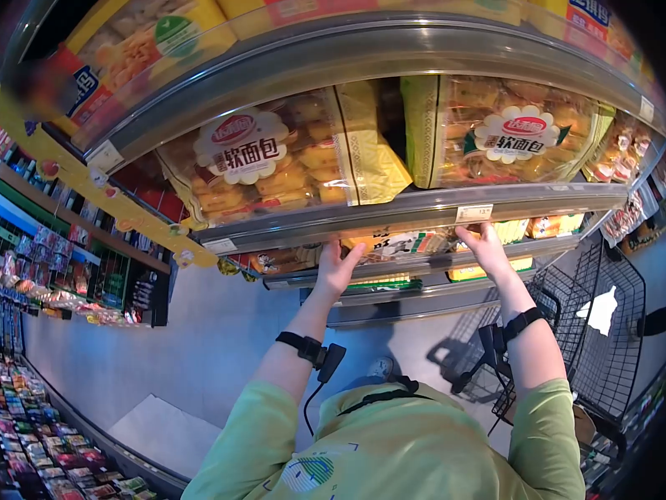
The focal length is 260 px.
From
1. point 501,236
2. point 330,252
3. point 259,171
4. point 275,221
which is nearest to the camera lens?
point 259,171

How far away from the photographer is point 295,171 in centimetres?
34.8

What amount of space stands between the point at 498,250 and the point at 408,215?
170 millimetres

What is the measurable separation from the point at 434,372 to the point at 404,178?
4.535 feet

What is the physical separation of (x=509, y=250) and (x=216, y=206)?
710 mm

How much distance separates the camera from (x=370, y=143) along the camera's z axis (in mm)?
285

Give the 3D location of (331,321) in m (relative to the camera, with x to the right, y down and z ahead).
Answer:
(-0.006, 0.414, 1.445)

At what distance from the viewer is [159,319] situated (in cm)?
172.7

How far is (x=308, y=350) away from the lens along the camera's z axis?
1.238 feet

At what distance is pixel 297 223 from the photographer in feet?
1.31

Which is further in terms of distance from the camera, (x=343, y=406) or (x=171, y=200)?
(x=343, y=406)

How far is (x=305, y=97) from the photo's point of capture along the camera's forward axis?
24.2 centimetres

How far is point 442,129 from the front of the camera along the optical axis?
0.25m

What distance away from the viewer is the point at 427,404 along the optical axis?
0.36 meters

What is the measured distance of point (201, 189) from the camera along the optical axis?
0.34 m

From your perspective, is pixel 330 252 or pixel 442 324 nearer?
pixel 330 252

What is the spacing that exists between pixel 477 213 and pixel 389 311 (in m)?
1.08

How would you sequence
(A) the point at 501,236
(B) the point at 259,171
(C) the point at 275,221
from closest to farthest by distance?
(B) the point at 259,171, (C) the point at 275,221, (A) the point at 501,236

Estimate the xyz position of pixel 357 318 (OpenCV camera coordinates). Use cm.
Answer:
(14.4, 39.1, 143.2)

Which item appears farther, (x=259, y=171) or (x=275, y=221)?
(x=275, y=221)

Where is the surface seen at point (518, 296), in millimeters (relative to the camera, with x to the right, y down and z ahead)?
(289, 69, 316)

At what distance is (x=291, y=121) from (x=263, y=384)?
35.5cm

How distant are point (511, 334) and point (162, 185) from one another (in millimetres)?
619
